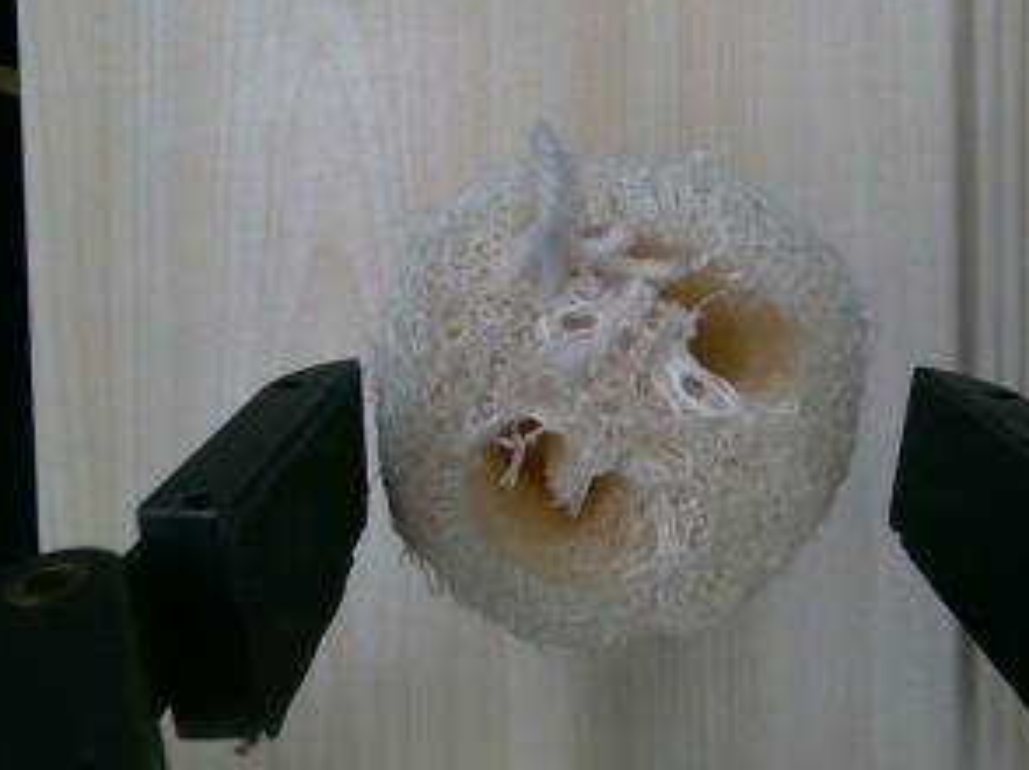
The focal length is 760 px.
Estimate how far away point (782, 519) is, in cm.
9.3
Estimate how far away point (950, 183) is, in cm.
16.4
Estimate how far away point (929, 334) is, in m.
0.165
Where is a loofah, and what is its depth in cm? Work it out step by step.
Pixel: (621, 355)
Edges: (564, 643), (663, 167)
Span in pixels = sqrt((663 - 564)^2 + (643 - 167)^2) = 486 px
Real span ≈ 5.8 cm
Distance from the camera = focal length * real span / span in pixels = 760 * 5.8 / 486 = 9.1 cm
